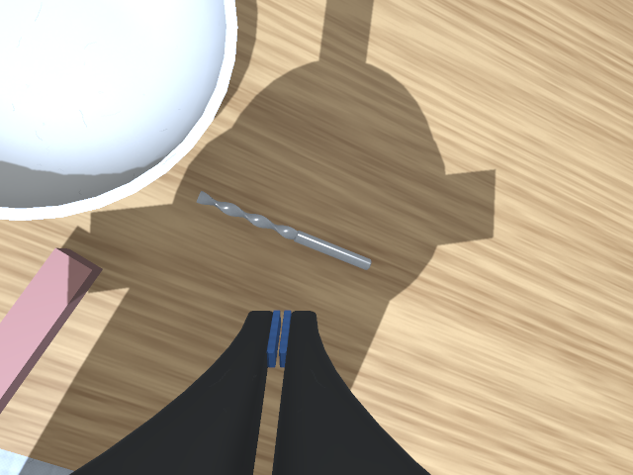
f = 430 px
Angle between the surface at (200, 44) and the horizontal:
46 deg
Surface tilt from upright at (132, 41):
90 deg
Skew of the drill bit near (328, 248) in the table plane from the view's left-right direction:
21 deg
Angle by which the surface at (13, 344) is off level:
0 deg
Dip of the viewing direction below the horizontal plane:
79 deg
